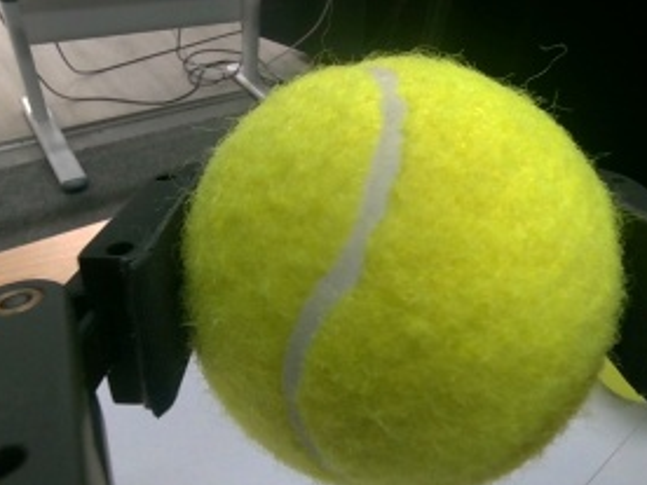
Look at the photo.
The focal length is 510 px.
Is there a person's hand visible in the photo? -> No, there is no hand in view.
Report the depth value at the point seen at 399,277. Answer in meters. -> 0.05 m
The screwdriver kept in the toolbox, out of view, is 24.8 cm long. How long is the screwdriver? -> 24.8 cm
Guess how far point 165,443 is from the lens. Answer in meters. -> 0.30 m
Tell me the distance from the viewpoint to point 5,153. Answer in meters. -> 1.56 m
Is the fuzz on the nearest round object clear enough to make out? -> Yes, clearly visible
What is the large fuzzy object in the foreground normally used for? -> Playing tennis
